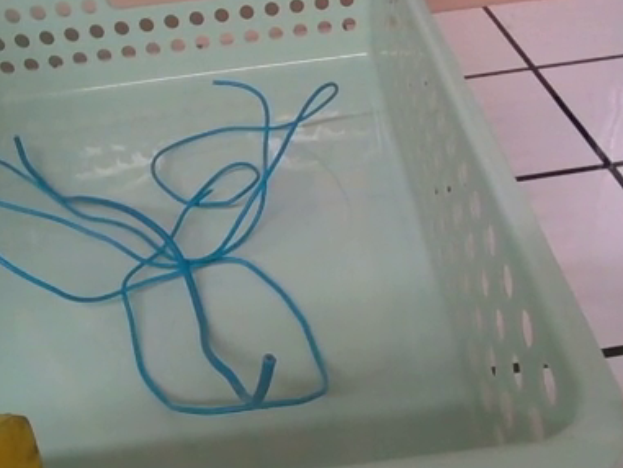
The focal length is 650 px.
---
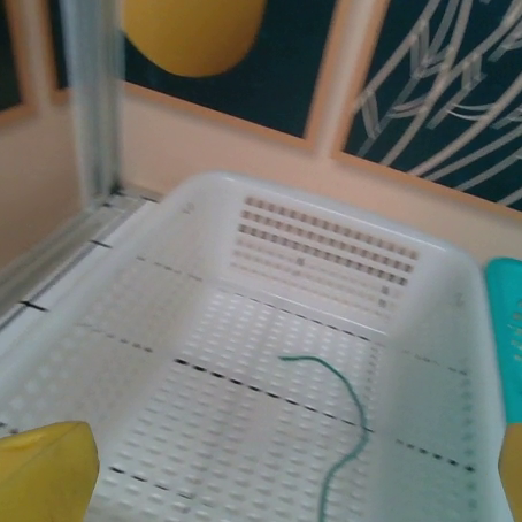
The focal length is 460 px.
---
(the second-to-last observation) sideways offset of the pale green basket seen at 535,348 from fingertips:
right: 3.9 centimeters
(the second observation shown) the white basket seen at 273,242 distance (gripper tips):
34.5 centimeters
